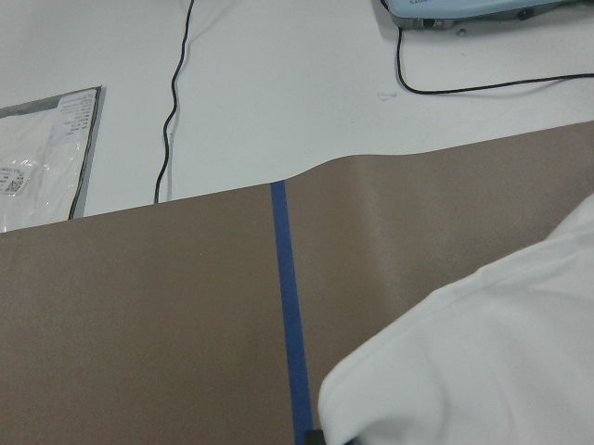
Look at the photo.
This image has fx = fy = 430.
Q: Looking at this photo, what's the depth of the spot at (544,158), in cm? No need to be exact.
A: About 28 centimetres
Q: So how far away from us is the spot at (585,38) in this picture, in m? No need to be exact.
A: About 0.48 metres
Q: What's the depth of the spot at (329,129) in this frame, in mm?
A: About 465 millimetres
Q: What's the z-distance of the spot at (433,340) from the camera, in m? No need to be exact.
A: About 0.21 metres
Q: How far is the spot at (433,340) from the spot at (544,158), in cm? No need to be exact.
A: About 15 centimetres
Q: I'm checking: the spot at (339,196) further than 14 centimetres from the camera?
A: Yes
